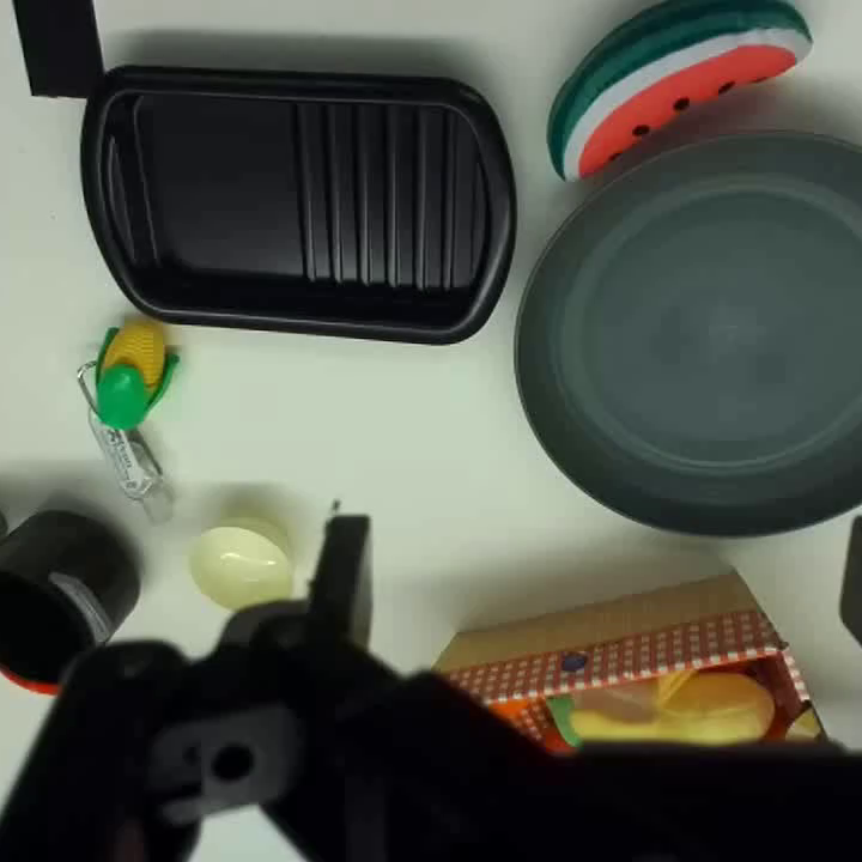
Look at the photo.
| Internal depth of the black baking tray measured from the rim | 2.7 centimetres |
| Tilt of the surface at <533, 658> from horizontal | 79 deg |
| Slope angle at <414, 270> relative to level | 1 deg |
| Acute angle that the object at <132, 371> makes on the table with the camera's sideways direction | 79 deg |
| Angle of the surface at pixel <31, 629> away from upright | 64 deg |
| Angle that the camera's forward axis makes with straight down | 32 deg |
